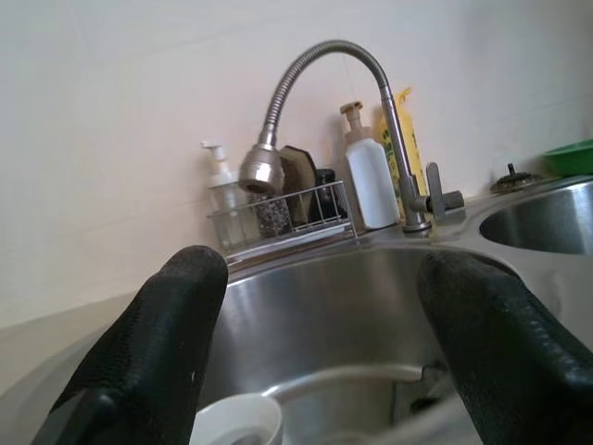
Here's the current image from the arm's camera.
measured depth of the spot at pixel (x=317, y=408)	464 mm
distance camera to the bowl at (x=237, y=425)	401 mm
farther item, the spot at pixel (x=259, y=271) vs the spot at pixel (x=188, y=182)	the spot at pixel (x=188, y=182)
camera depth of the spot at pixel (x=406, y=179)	506 mm
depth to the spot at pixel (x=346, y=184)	599 mm
